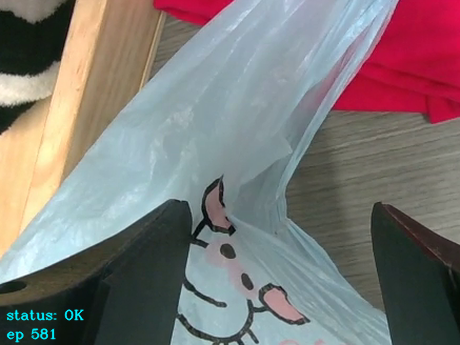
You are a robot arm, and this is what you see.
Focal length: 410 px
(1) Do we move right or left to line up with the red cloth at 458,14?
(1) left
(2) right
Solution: (2)
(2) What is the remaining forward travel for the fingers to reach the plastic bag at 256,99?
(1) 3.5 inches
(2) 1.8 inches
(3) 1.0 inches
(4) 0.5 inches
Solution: (2)
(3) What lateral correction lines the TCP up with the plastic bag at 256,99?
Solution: 0.4 inches to the left
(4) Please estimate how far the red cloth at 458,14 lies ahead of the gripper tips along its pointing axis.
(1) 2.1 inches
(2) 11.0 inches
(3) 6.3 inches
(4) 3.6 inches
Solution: (4)
